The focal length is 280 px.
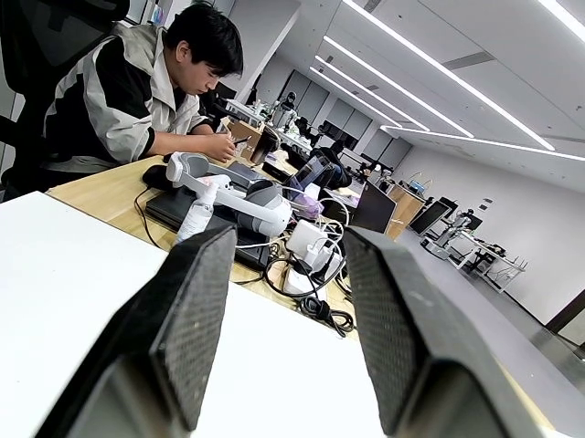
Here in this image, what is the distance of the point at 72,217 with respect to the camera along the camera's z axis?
1.353 feet

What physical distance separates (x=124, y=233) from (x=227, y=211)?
243mm

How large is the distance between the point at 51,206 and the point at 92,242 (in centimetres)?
9.0

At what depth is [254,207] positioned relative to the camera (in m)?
0.588

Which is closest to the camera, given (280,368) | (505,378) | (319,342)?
(505,378)

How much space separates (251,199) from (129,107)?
48.0 cm

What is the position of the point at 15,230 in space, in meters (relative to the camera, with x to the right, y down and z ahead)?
(-0.342, 0.005, 0.341)

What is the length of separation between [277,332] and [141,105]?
0.744 metres

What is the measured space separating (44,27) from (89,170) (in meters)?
0.485

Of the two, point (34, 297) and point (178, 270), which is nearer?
point (178, 270)

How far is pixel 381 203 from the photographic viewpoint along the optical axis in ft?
3.015

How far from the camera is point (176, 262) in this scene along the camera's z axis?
0.069m

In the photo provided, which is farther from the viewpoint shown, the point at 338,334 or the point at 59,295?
the point at 338,334

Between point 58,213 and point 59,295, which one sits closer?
point 59,295

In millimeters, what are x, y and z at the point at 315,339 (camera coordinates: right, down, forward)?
(42, 192, 465)

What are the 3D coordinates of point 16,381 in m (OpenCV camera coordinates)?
(-0.223, 0.128, 0.221)

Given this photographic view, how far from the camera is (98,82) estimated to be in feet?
2.389

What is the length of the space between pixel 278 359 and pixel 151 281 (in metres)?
0.369

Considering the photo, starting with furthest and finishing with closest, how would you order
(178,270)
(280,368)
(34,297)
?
(280,368)
(34,297)
(178,270)

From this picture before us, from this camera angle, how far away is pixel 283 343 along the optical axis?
1.377 ft

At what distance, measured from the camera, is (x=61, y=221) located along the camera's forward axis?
39.6cm

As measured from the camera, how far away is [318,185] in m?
1.219

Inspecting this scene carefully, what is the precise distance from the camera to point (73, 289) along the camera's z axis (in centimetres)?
31.8
